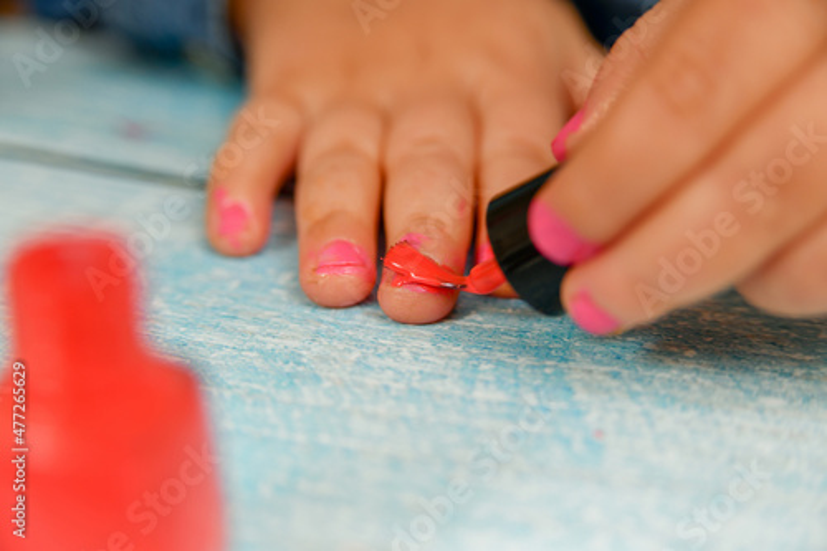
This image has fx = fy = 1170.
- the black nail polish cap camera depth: 13.6 cm.
